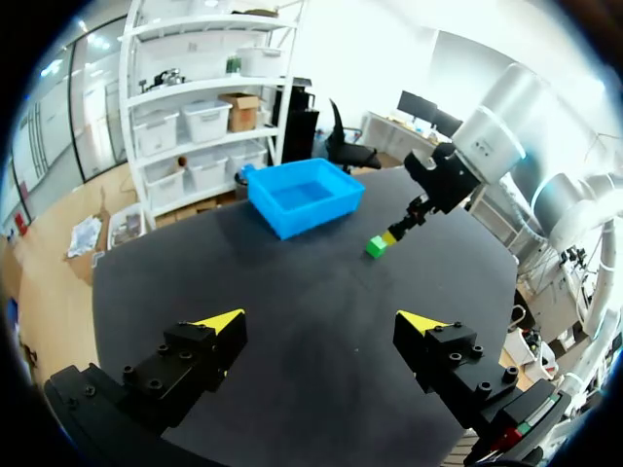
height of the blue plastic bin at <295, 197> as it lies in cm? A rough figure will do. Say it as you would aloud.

seven centimetres

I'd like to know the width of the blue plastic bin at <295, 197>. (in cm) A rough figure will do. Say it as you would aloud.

twenty-five centimetres

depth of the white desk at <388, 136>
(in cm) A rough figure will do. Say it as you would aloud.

two hundred ninety-one centimetres

